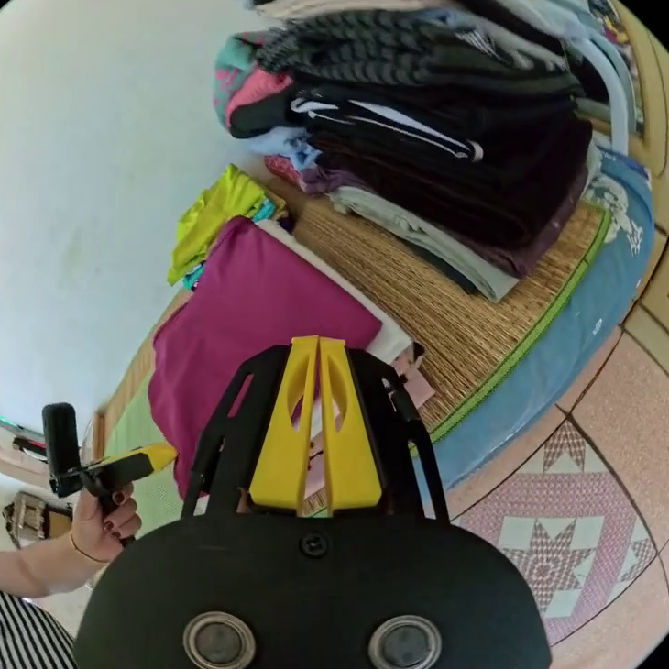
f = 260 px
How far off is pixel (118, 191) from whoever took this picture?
About 66.0 cm.

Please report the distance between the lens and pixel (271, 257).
It's roughly 32.4 cm from the lens.

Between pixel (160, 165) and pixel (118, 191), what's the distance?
I'd say 19.2 cm.

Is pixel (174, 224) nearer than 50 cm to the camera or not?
no

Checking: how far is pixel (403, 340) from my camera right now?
The depth is 21.2 cm.

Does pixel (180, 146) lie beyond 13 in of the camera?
yes

